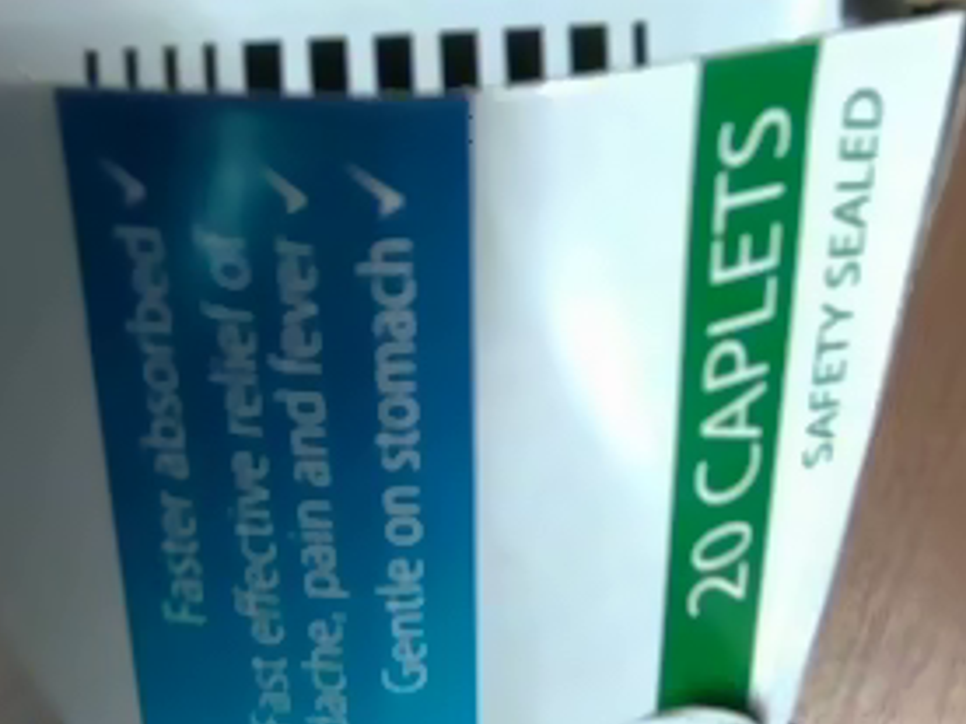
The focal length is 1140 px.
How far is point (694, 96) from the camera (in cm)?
4.7
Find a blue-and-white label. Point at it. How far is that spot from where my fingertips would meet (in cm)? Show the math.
Where the fingertips would meet: pixel (419, 687), depth ≈ 9.5 cm
Blue-and-white label: pixel (274, 215), depth ≈ 4.6 cm
Forward = object depth - fingertip depth = 4.6 - 9.5 = -4.9 cm
Right of the fingertips ≈ -0.5 cm
Down from the fingertips ≈ -3.7 cm
Total distance = √(forward² + right² + down²) = √((-4.9)² + (-0.5)² + (-3.7)²) = 6.2 cm
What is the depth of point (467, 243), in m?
0.047
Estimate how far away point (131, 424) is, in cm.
5.0
